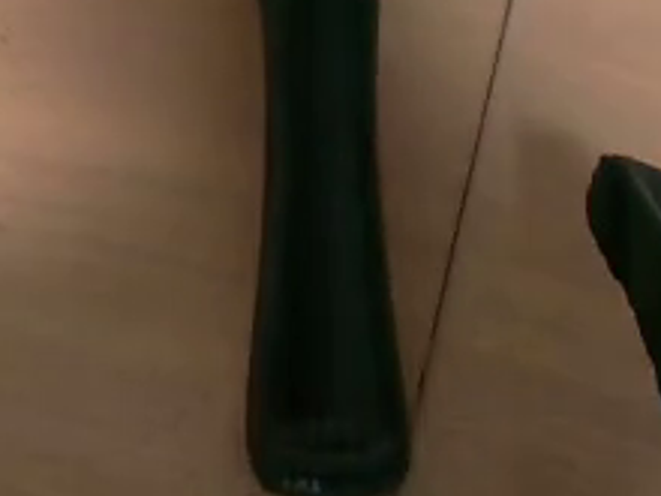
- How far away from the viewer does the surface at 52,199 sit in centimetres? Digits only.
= 16.8
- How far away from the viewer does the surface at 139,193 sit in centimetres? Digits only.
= 17.1
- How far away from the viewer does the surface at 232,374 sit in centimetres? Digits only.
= 16.8
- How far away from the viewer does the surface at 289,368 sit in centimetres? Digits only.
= 15.5
